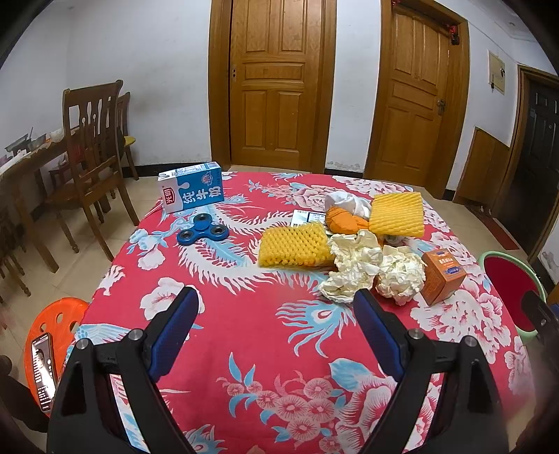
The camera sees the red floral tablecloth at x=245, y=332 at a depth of 0.179 metres.
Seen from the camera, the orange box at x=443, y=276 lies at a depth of 0.174 metres.
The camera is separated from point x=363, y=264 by 0.194 metres.
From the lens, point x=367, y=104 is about 1.380 metres away.
